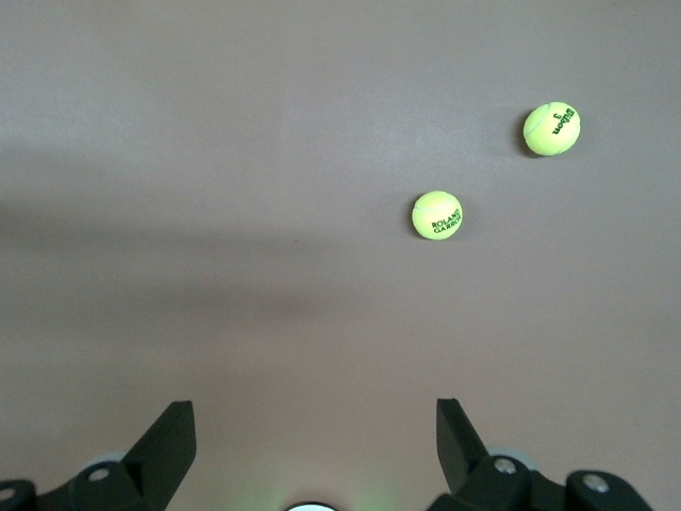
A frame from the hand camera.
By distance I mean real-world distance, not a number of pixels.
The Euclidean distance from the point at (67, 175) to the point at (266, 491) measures 60.4 cm.
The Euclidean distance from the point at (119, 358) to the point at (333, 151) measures 47.8 cm.
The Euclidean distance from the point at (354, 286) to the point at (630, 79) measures 49.0 cm.
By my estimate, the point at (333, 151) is 60.0 cm from the camera.
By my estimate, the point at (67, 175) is 61.4 cm from the camera.
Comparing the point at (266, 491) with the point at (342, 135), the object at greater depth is the point at (266, 491).
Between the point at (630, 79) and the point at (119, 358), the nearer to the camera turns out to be the point at (630, 79).
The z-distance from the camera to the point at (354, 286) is 63.5 cm.
